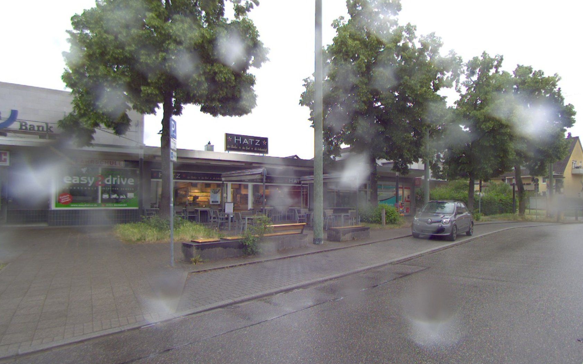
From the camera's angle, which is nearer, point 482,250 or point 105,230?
point 482,250

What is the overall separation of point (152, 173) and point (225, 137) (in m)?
4.49

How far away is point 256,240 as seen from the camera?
935cm

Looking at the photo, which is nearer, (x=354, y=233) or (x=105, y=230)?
(x=354, y=233)

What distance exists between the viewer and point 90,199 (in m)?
17.5

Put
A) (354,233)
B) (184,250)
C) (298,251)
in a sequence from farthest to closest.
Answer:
(354,233)
(298,251)
(184,250)

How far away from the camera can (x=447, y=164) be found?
965 inches

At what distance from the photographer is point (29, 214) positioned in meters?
17.4

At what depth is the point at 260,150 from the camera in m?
21.3

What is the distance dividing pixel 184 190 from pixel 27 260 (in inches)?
693

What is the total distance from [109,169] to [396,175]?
71.0ft

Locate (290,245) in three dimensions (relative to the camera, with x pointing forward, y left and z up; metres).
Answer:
(10.33, 0.02, -1.85)

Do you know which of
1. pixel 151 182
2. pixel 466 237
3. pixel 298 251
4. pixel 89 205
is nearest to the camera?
pixel 298 251

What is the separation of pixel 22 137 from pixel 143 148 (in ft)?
15.8

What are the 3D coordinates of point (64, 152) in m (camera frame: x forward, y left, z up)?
(16.75, 10.97, 1.36)

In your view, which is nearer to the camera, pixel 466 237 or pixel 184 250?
pixel 184 250

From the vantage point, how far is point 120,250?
934cm

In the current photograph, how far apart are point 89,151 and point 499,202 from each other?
36.5 meters

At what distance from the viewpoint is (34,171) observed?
17583 mm

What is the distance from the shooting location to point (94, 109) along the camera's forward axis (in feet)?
37.2

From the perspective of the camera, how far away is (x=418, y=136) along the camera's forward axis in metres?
20.5

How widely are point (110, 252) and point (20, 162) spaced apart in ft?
40.5

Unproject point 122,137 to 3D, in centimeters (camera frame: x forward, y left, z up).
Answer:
(1796, 876, 223)
